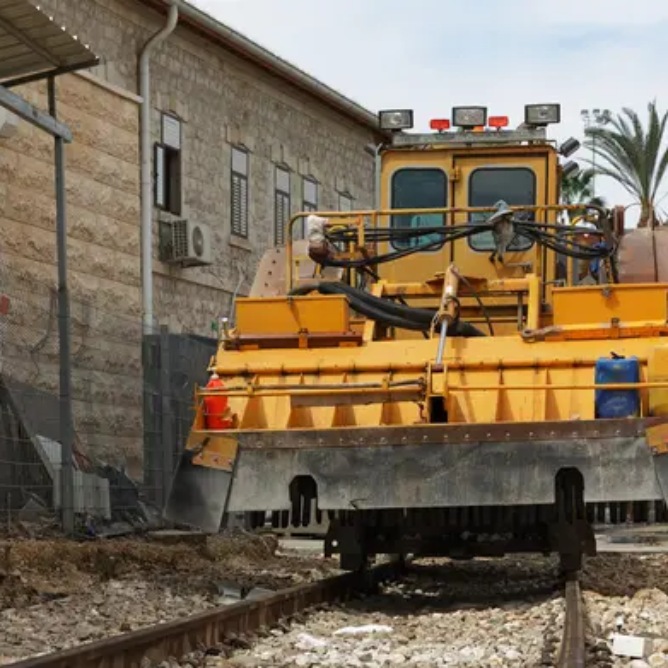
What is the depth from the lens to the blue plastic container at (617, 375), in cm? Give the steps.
Edges: (615, 353), (615, 418)
Real span across the view ≈ 41.2 cm
Span in the image = 418 - 353 = 65 px
Focal length ≈ 1630 px
Depth = focal length · real span / span in the image = 1630 · 41.2 / 65 = 1033.2 cm
